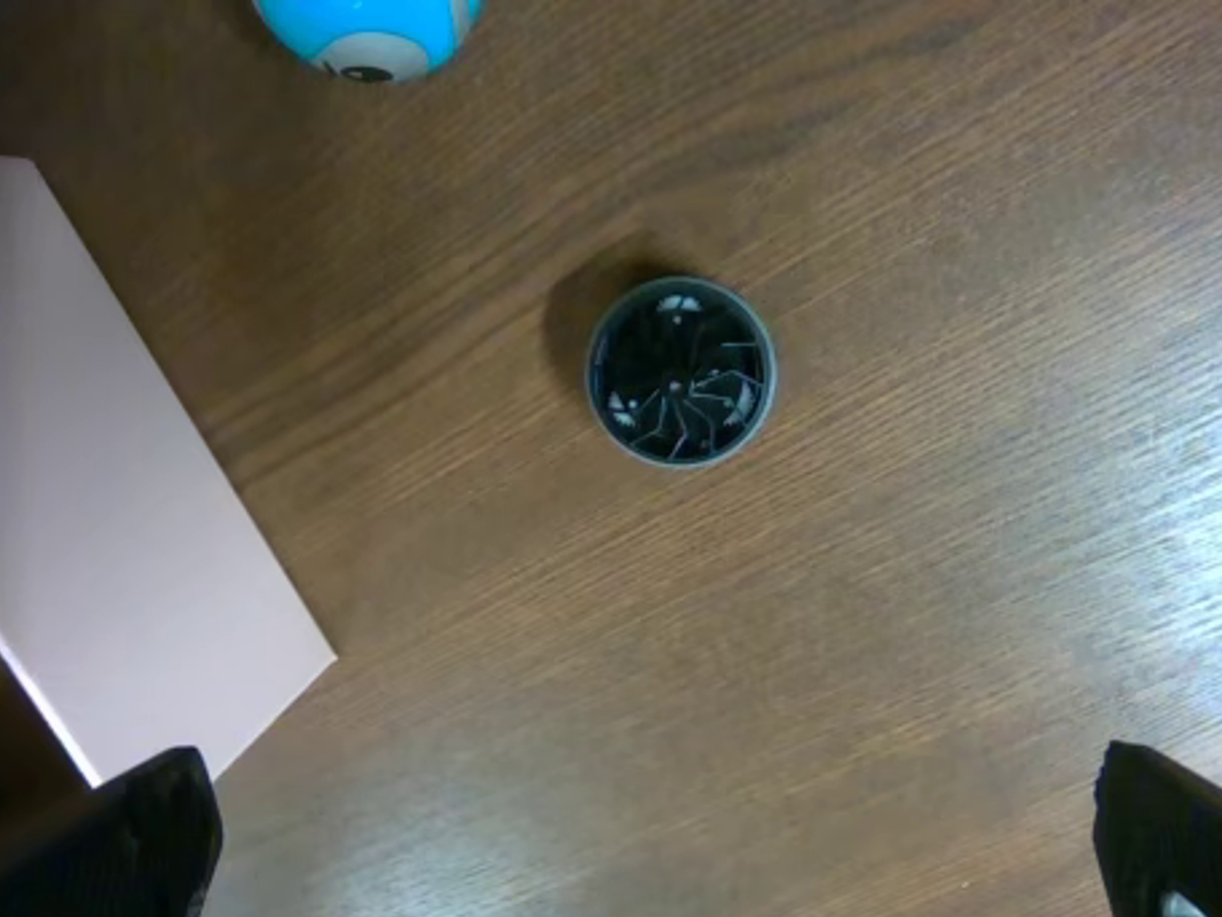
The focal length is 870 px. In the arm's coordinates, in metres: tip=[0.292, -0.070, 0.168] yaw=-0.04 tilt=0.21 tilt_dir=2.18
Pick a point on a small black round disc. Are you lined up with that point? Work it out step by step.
Small black round disc: at (682, 371)
Spot straight below the gripper: (707, 462)
Offset right in the picture ≈ -0.008 m
Offset up in the picture ≈ 0.026 m
Picture right, in the arm's axes = (cos(yaw), sin(yaw)) = (cos(-0.04), sin(-0.04)) = (0.999, -0.040)
Picture up, in the arm's axes = (-sin(yaw), cos(yaw)) = (0.040, 0.999)
Move = offset right × picture right + offset up × picture up = -0.008 × (0.999, -0.040) + 0.026 × (0.040, 0.999) = (-0.007, 0.026) m
Target = tip + move = (0.292, -0.070) + (-0.007, 0.026) = (0.285, -0.044) m
Length of the move = √((-0.007)² + 0.026²) = 0.027 m
Lined up (within 0.02 m)? 0.027 ≥ 0.02, so no
